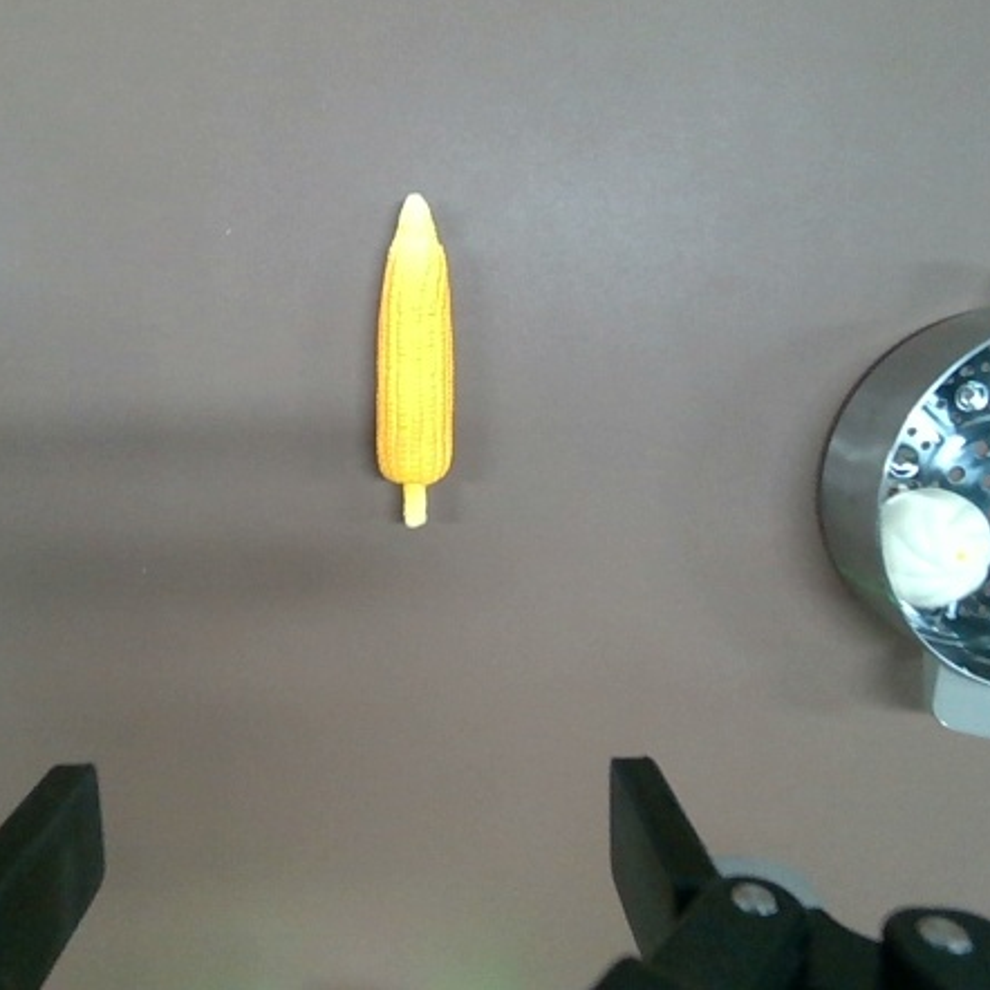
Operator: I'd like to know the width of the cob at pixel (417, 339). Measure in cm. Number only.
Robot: 4.8
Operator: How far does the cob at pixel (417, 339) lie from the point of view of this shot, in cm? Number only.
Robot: 53.5
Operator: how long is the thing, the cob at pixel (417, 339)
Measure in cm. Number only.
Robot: 20.9
